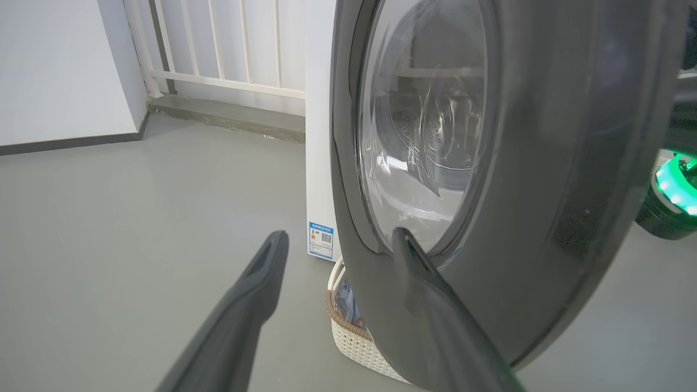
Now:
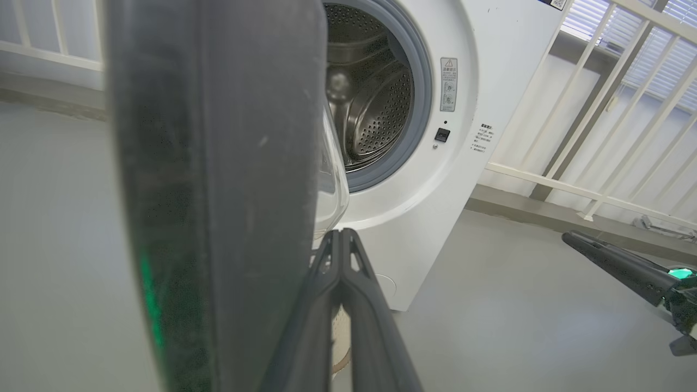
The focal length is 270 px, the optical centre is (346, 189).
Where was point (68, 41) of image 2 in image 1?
[222, 68]
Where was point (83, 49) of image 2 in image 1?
[233, 74]
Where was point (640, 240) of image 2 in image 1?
out of view
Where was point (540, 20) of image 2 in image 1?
out of view
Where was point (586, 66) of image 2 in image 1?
out of view
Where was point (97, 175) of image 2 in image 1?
[250, 175]
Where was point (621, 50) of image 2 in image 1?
out of view
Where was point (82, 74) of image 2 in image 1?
[232, 94]
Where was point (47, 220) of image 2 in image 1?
[220, 210]
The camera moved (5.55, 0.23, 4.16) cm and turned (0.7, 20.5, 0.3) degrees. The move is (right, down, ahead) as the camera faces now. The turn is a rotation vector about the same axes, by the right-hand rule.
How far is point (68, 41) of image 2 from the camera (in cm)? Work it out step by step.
In image 1: (222, 68)
Lens distortion: too large to triangulate
Depth ≈ 105.5 cm
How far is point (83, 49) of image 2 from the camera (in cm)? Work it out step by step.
In image 1: (233, 74)
Lens distortion: too large to triangulate
Depth ≈ 107.4 cm
